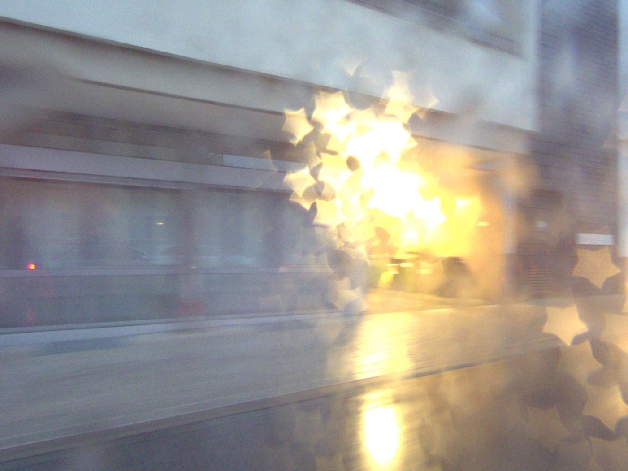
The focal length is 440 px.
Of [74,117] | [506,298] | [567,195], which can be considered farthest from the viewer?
[567,195]

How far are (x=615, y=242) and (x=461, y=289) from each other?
505 centimetres

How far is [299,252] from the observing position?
333 inches

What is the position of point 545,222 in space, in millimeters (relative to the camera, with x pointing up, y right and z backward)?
(319, 6128, -11562)

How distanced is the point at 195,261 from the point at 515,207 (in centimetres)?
789

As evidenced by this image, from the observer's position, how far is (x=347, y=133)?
298 inches

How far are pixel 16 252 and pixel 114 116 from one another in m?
2.29

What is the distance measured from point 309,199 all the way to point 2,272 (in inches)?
193

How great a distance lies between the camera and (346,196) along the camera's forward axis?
8.49 metres

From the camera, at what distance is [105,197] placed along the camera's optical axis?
22.2 ft

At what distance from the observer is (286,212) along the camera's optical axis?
832 centimetres

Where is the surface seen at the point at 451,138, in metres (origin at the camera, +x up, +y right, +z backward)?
(1.64, 2.43, -7.76)

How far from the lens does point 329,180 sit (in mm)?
8067

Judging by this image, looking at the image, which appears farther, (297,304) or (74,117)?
(297,304)

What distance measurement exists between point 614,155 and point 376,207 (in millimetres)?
7119

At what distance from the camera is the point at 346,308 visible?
336 inches

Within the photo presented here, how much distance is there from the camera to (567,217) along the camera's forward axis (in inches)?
462

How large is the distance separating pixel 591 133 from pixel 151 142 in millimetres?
11561

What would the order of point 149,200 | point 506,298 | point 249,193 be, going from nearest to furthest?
point 149,200 → point 249,193 → point 506,298

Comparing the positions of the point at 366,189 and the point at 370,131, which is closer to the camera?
the point at 370,131

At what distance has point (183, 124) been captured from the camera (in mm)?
6989

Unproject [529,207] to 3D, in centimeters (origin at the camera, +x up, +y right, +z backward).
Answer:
(68, 546, -1112)
